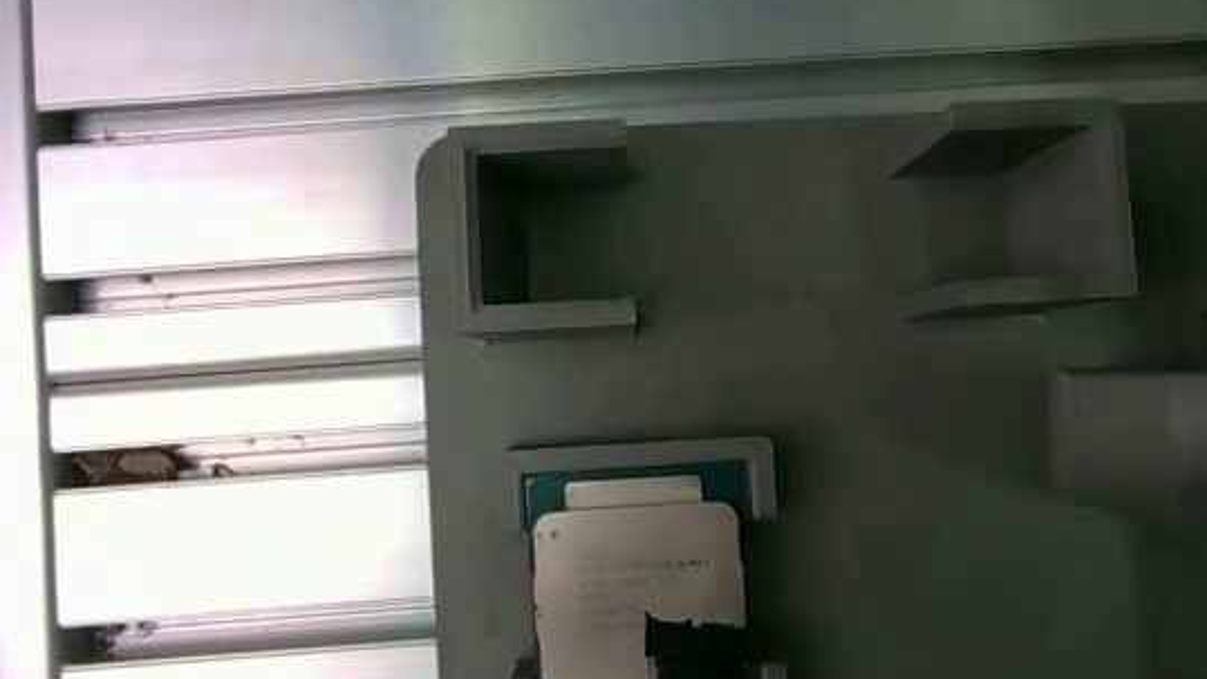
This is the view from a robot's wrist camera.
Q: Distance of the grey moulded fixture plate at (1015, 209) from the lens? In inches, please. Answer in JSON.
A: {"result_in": 7.8}
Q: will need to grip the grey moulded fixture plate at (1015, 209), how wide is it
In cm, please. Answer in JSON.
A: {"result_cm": 4.9}
